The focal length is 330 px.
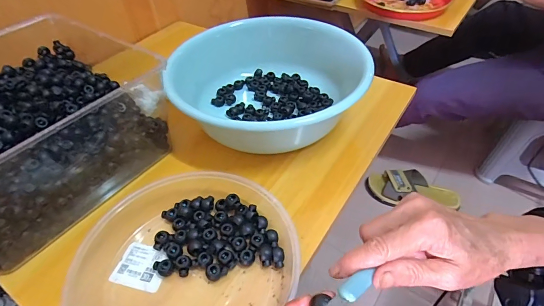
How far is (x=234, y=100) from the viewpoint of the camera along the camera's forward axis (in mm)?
581

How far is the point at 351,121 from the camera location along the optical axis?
0.573 metres

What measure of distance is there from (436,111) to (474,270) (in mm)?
789

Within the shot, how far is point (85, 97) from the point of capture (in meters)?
0.498

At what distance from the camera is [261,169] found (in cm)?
47.8

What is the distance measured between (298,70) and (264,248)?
36.4 centimetres

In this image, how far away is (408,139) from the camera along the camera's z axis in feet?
4.141

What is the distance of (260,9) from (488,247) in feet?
3.103

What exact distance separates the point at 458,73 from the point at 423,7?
194mm

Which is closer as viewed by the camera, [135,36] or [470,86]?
[135,36]

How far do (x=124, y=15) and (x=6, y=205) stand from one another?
521 mm

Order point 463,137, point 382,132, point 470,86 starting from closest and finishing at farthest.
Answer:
1. point 382,132
2. point 470,86
3. point 463,137

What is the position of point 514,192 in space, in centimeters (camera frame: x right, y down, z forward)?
(76.3, 12.4, 104.7)

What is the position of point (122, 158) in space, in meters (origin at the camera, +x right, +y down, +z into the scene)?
(-0.195, 0.007, 0.434)

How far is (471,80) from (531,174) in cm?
36.9

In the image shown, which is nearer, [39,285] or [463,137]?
[39,285]

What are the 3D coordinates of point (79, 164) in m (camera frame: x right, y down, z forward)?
(-0.225, 0.013, 0.389)

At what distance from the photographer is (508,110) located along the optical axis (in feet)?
2.785

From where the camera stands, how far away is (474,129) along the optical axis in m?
1.225

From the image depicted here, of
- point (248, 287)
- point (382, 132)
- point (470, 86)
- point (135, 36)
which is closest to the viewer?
point (248, 287)

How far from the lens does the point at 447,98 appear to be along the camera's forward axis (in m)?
0.886

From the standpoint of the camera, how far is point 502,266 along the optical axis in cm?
24.8

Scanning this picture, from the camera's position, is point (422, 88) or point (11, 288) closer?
point (11, 288)
